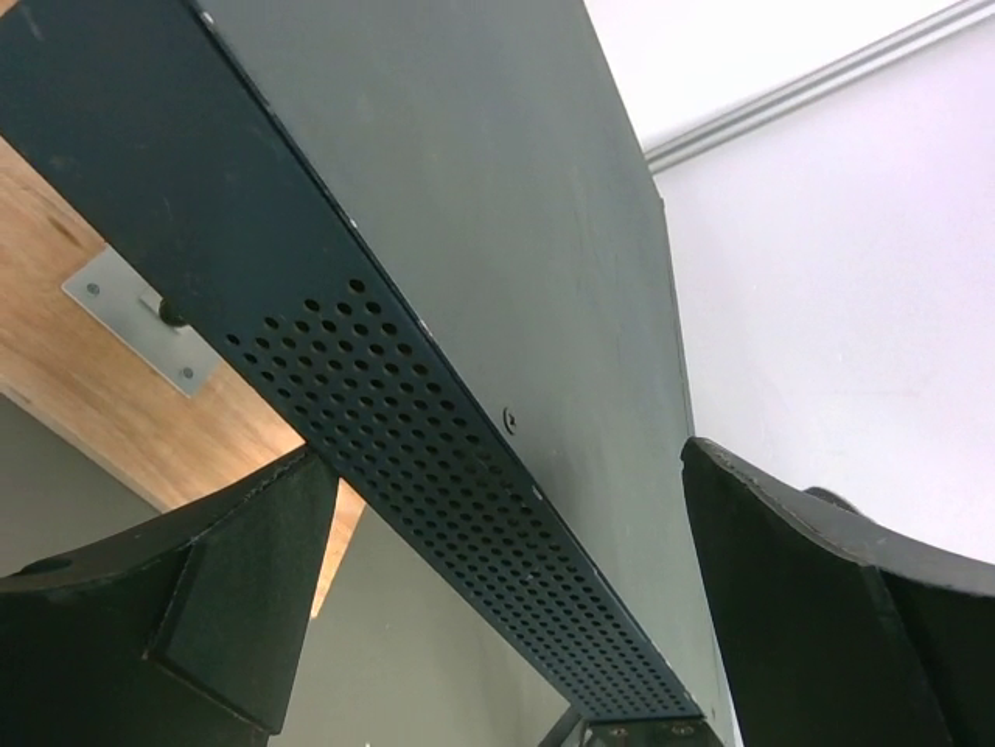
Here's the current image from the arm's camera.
Exercise: find the lateral displacement from the fingertips to the small silver bracket at (109, 288). Use inches. Reply in plain English.
=> Probably 10.0 inches left.
What distance along the pointing axis separates the jaws from the small silver bracket at (109, 288), in inches? Reply in plain English.
=> About 7.9 inches along the axis.
